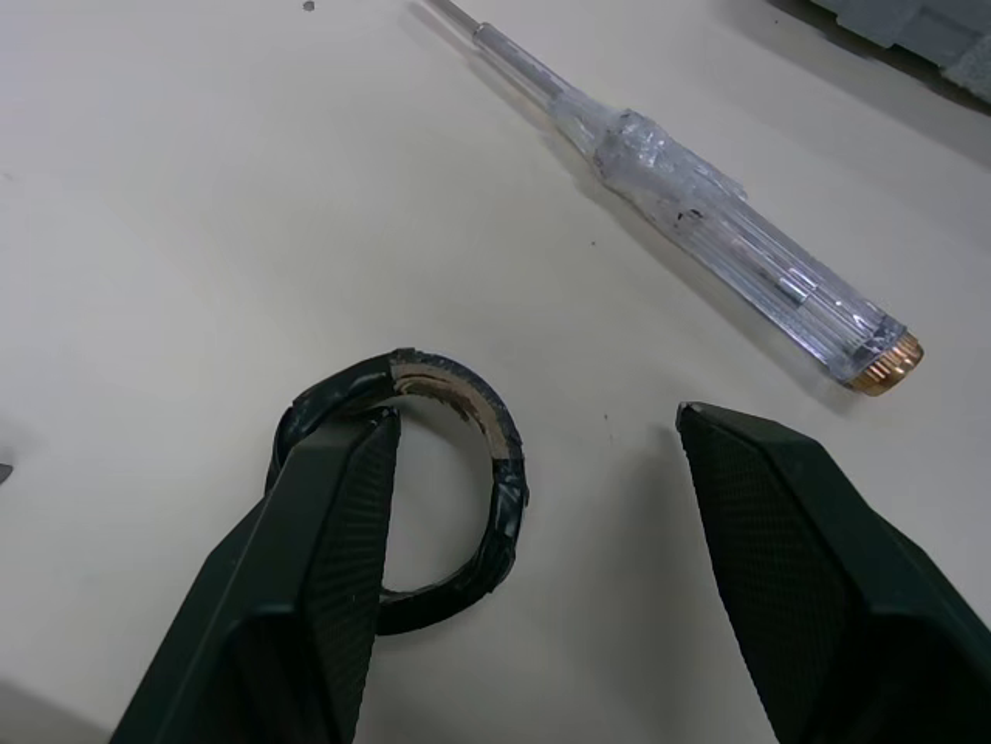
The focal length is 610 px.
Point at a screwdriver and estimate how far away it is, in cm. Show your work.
Position in the image: (686, 197)
Opposite edges: (645, 216), (696, 155)
Size in the image = sqrt((696 - 645)^2 + (216 - 155)^2) = 80 px
Physical size: about 1.4 cm
Distance from the camera = focal length * physical size / size in the image = 610 * 1.4 / 80 = 10.7 cm
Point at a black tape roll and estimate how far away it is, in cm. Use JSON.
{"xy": [408, 371], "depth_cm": 10.4}
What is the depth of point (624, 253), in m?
0.118
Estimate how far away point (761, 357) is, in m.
0.111
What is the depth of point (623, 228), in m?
0.121
